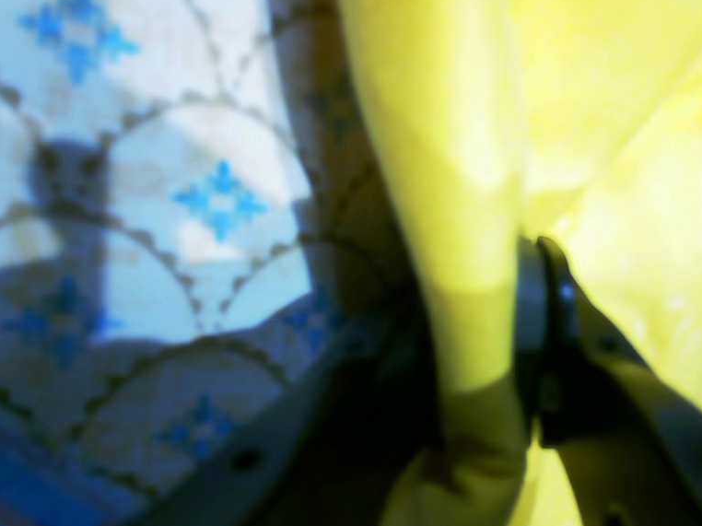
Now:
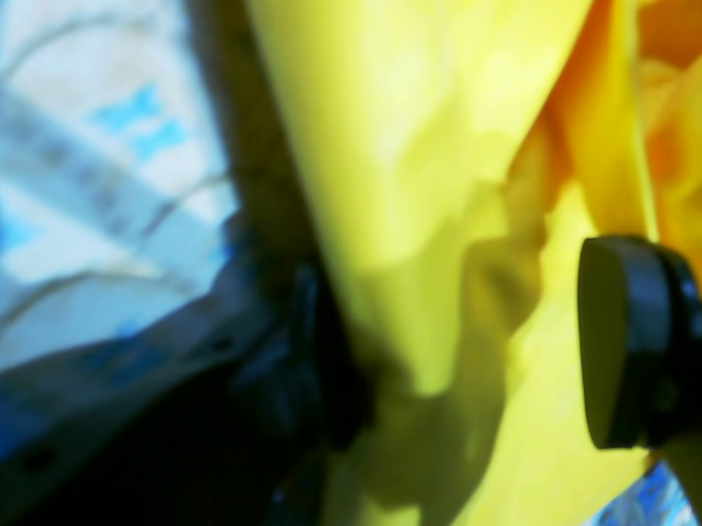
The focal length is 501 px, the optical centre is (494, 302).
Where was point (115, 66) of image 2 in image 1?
[195, 146]
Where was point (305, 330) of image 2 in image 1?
moved
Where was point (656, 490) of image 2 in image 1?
out of view
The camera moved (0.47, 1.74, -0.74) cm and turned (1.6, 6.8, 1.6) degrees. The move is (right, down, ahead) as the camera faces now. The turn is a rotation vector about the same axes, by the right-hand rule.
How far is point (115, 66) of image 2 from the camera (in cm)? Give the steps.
Same point in image 1: (195, 146)
Lens distortion: small
Corrected for the turn = (195, 146) rotated by (-1.6, -6.8, -1.6) degrees = (106, 159)
Shift in y = 159 - 66 = 93 px
Pixels from centre = 159 - 302 = -143 px
Depth = (focal length · move down - pixels from centre · move ahead) / shift = (501 · 1.74 - (-143) · (-0.74)) / 93 = (871.74 - 105.82) / 93 = 765.92 / 93 = 8.2 cm
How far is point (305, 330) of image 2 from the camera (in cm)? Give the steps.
Same point in image 1: it moved, so can't triangulate
Estimated depth ≈ 8.1 cm
